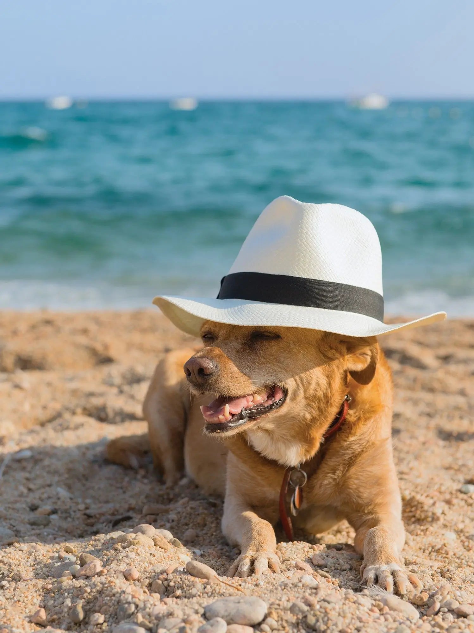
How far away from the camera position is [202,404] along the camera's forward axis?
3.93 m

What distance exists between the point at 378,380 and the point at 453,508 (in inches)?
36.8

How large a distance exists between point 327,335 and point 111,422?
8.34 feet

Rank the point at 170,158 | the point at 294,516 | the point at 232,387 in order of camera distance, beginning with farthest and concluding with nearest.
the point at 170,158 → the point at 294,516 → the point at 232,387

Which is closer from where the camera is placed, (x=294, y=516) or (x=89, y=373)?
(x=294, y=516)

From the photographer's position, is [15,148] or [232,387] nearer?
[232,387]

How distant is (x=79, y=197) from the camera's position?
17.1 metres

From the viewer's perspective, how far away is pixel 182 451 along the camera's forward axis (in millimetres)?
4465

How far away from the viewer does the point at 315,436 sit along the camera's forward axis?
318 centimetres

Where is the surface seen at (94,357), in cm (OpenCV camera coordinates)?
(-136, 39, 647)

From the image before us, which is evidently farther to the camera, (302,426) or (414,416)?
(414,416)

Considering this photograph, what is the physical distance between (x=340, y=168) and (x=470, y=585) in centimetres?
2172

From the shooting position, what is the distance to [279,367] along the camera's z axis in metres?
2.99

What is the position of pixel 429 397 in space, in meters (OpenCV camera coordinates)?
(1.51, 0.63, 5.36)

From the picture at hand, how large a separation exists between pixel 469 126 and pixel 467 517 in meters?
46.2

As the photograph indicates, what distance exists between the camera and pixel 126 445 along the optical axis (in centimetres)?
445

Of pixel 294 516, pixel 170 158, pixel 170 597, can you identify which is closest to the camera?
pixel 170 597

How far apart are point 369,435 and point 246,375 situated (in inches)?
30.2

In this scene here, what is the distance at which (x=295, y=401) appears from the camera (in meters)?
3.06

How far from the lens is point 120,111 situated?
221 ft

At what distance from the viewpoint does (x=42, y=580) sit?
2.69 m

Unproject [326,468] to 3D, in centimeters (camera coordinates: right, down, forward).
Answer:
(43, 73, 327)

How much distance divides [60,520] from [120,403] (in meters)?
1.64
